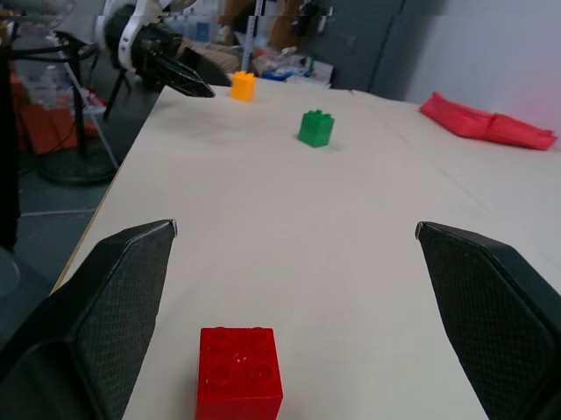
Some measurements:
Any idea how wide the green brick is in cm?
roughly 4.0cm
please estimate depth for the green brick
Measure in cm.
roughly 44.1cm
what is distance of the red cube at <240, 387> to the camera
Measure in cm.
roughly 12.5cm
